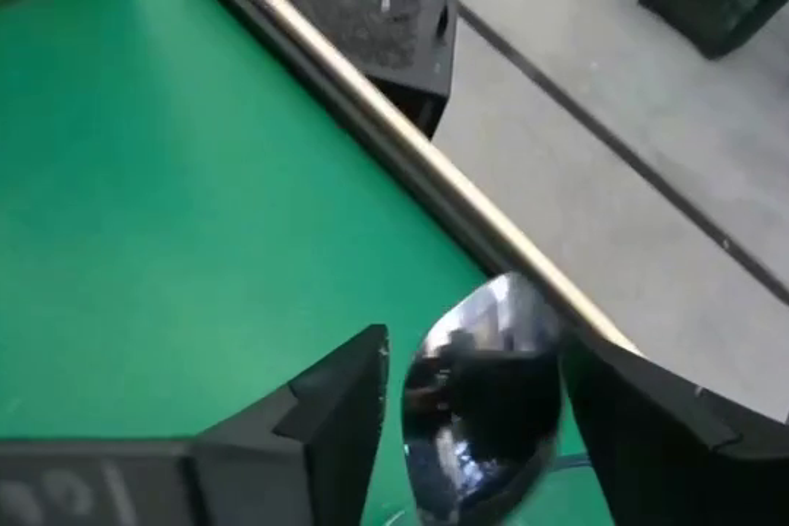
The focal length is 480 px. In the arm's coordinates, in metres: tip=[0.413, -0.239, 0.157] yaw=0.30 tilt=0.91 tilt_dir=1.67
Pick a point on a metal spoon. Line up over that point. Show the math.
Metal spoon: at (481, 387)
Going straight down, the gripper lands at: (478, 348)
Gap right in the picture ≈ 0.000 m
Gap up in the picture ≈ -0.010 m
Picture right, in the arm's axes = (cos(yaw), sin(yaw)) = (cos(0.30), sin(0.30)) = (0.955, 0.296)
Picture up, in the arm's axes = (-sin(yaw), cos(yaw)) = (-0.296, 0.955)
Move = gap right * picture right + gap up * picture up = 0.000 * (0.955, 0.296) + (-0.010) * (-0.296, 0.955) = (0.003, -0.010) m
Target = tip + move = (0.413, -0.239) + (0.003, -0.010) = (0.416, -0.249) m
Distance to move = sqrt(0.003^2 + (-0.010)^2) = 0.010 m
Lined up before the move (within 0.02 m)? 0.010 < 0.02, so yes
